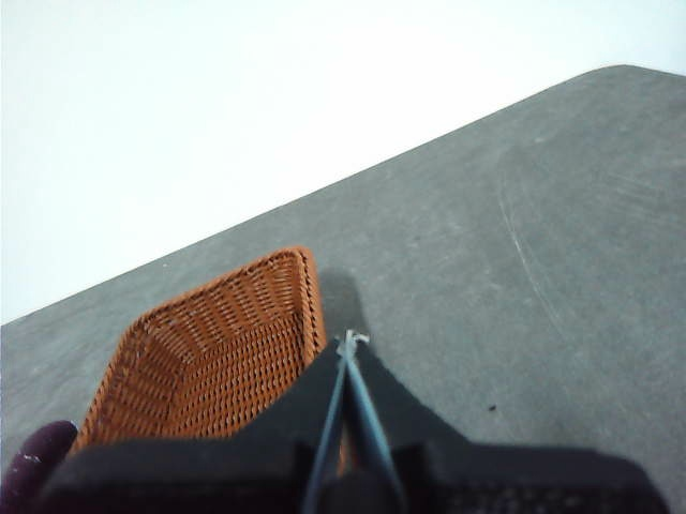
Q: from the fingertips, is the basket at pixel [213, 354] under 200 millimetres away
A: No
